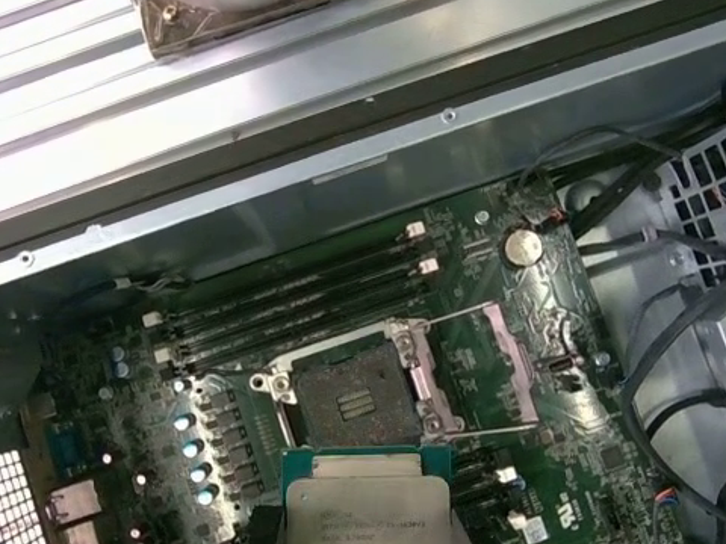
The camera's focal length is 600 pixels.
[request] Tell me the distance from the viewpoint to point (324,150).
[reply] 18.7 centimeters
[request] Which is farther out, the green circuit board located at (577,493) or point (711,325)?
[reply] the green circuit board located at (577,493)
[request] From this vantage point, how far off is point (711,124)?
[reply] 30.8 centimeters
[request] What depth would a depth sensor at the camera report for point (210,458)?
[reply] 31.6 centimeters
[request] Please report the distance between the lens and point (725,212).
[reply] 31.0 centimeters
